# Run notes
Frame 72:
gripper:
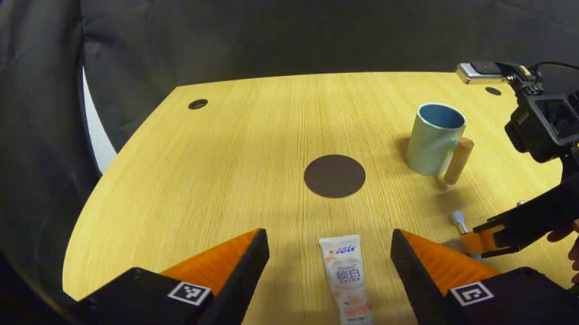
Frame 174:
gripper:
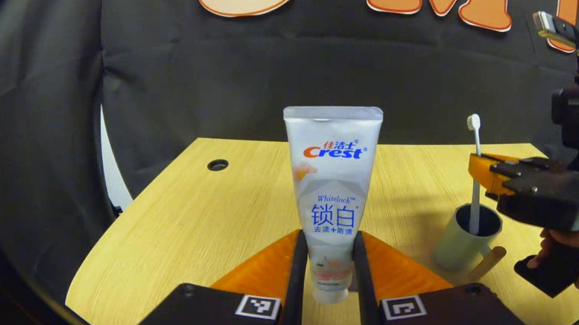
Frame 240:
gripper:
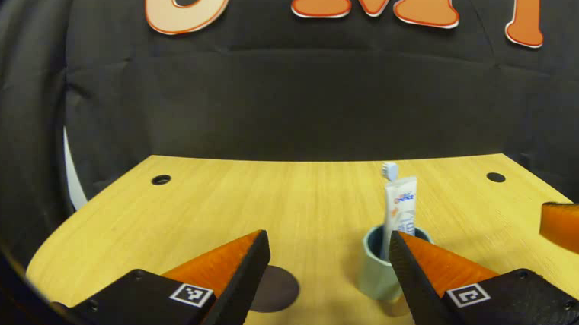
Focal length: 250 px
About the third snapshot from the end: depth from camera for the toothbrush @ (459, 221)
10.6 inches

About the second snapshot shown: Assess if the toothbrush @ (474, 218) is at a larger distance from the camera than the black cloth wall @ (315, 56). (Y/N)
N

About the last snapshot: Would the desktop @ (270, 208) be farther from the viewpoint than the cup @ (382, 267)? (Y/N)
Y

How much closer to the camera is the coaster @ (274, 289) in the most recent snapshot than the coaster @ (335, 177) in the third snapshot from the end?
3.7 inches

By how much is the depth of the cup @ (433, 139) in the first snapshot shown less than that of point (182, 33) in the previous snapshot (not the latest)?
8.0 inches

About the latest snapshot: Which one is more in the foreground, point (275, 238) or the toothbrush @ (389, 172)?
the toothbrush @ (389, 172)

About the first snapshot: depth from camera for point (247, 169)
16.7 inches

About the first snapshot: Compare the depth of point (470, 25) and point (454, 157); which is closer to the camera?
point (454, 157)

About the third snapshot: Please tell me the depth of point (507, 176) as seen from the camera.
17.3 inches

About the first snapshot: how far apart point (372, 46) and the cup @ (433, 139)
16.9 inches

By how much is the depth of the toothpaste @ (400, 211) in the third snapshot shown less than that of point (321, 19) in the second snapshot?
8.0 inches

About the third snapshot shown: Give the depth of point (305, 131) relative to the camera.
23.0 inches

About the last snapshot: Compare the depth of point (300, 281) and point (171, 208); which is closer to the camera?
point (300, 281)

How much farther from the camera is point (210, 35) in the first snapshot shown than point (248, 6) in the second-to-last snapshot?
4.9 inches

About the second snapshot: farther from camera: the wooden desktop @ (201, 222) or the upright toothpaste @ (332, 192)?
the wooden desktop

